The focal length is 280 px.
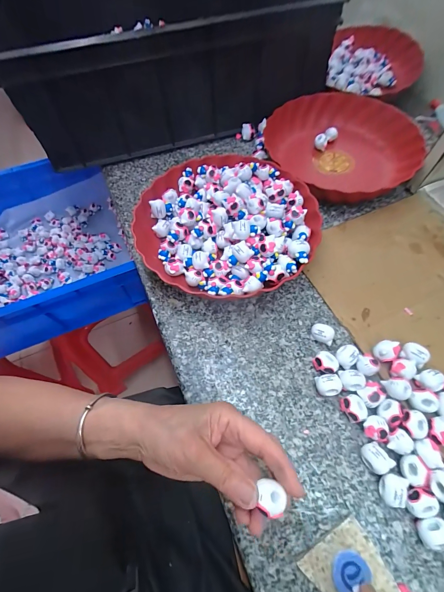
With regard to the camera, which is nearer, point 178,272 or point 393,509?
point 393,509

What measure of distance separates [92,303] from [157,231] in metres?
0.273

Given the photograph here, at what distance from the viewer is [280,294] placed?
36.9 centimetres

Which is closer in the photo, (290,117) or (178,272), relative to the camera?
(178,272)

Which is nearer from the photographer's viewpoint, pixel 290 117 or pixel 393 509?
pixel 393 509

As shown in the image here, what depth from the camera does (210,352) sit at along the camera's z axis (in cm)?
33.6

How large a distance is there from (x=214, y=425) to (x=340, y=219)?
0.351 metres

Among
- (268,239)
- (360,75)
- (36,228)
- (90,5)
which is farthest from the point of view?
(36,228)

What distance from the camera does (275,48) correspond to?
1.497 ft

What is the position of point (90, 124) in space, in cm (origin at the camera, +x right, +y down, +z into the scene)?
(-23.3, -30.5, 49.8)

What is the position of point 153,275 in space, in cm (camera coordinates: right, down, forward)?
(-9.6, -2.8, 39.2)

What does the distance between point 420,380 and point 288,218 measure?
23.6 cm

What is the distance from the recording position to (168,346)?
0.342 metres

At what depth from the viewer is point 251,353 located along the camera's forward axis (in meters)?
0.334

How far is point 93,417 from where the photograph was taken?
255mm

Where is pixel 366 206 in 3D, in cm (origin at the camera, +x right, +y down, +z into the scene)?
(22.4, -13.9, 43.5)

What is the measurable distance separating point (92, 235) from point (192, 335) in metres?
0.531

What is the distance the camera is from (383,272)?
14.72 inches

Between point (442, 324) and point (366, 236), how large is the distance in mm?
147

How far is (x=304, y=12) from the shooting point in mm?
400

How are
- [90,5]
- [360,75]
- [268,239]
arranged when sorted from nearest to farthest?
[268,239] < [90,5] < [360,75]

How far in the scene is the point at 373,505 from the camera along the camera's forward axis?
0.261 metres

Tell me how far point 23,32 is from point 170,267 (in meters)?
0.698
